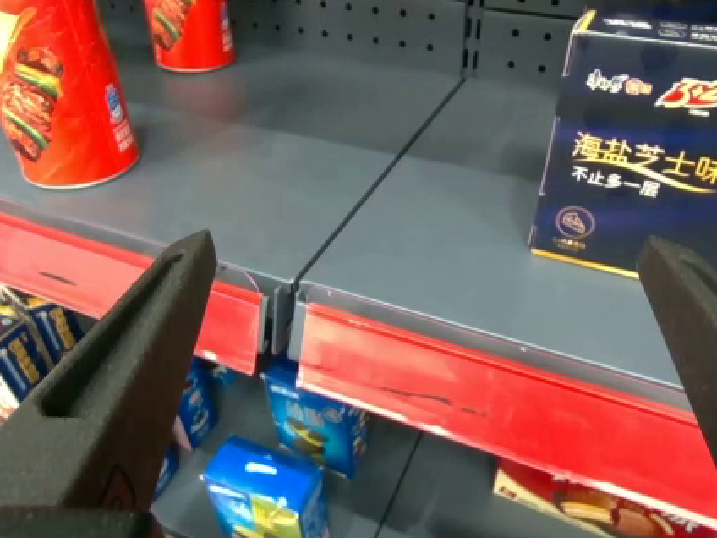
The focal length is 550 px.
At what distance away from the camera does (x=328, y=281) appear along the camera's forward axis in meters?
0.258

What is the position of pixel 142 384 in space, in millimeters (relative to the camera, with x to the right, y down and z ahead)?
(-33, 18, 87)

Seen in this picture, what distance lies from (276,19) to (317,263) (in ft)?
1.188

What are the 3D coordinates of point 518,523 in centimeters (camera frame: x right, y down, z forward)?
(17.5, 27.8, 58.9)

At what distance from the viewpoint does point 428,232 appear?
290mm

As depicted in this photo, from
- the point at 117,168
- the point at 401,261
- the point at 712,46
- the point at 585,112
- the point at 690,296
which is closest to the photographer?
the point at 690,296

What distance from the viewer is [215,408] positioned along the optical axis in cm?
66.6

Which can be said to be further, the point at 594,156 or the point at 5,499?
the point at 594,156

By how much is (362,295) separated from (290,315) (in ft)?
0.148

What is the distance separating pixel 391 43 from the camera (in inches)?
19.61

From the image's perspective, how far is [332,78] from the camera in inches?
18.71

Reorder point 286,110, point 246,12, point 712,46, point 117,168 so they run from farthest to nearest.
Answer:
point 246,12, point 286,110, point 117,168, point 712,46

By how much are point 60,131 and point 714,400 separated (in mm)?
338

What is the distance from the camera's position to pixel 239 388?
0.688 meters

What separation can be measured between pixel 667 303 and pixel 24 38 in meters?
0.323

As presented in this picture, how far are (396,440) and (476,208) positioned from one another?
17.26 inches

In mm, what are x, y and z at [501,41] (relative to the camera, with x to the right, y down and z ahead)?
(120, -191, 454)

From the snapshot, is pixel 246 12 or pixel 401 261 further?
pixel 246 12

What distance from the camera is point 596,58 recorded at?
0.675 ft

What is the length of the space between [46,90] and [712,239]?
13.40 inches

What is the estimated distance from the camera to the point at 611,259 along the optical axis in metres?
0.254

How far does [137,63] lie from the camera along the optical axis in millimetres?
503

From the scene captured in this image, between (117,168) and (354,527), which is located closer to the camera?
(117,168)
